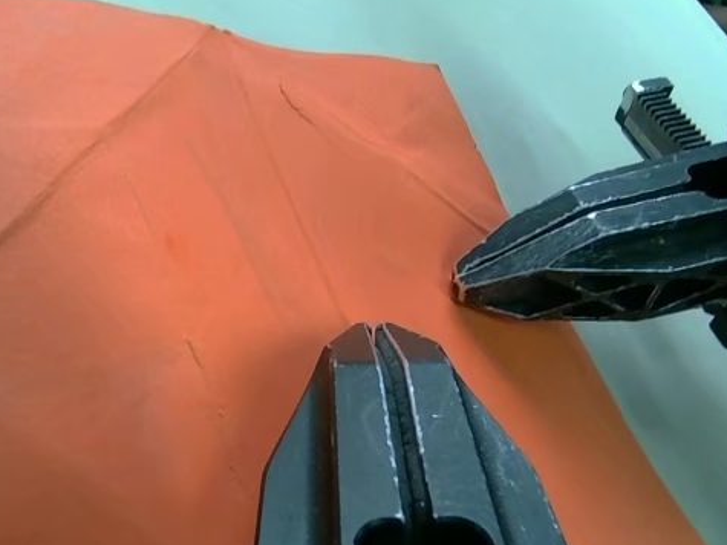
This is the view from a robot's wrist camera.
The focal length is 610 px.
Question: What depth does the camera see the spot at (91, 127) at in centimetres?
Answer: 10.1 centimeters

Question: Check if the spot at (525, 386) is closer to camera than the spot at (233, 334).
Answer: no

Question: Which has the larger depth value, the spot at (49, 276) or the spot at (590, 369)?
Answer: the spot at (590, 369)

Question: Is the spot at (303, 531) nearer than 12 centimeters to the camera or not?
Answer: yes

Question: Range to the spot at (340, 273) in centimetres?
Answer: 11.8 centimeters

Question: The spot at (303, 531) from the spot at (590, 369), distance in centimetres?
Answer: 10.5 centimeters

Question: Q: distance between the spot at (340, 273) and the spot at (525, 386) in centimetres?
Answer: 4.8 centimeters

